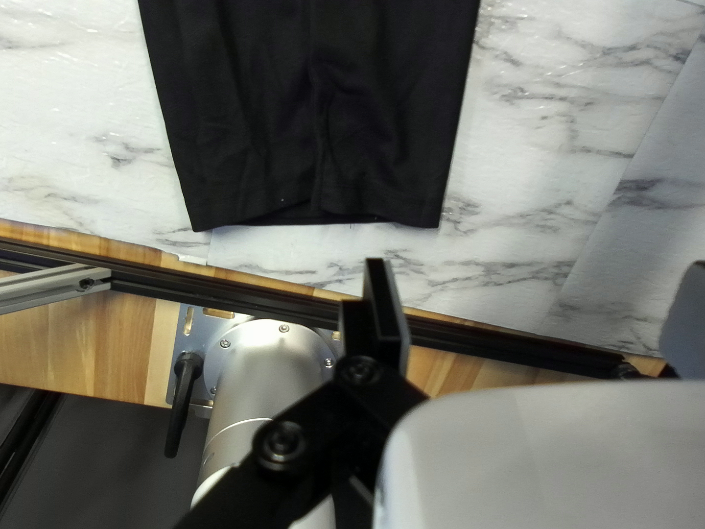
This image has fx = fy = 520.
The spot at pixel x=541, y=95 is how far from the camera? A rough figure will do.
39 cm.
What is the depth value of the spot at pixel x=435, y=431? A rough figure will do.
8 cm.
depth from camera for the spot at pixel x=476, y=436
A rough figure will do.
7 cm.
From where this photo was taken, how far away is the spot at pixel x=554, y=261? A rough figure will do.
46 cm.
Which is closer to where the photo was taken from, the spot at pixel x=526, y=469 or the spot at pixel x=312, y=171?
The spot at pixel x=526, y=469.
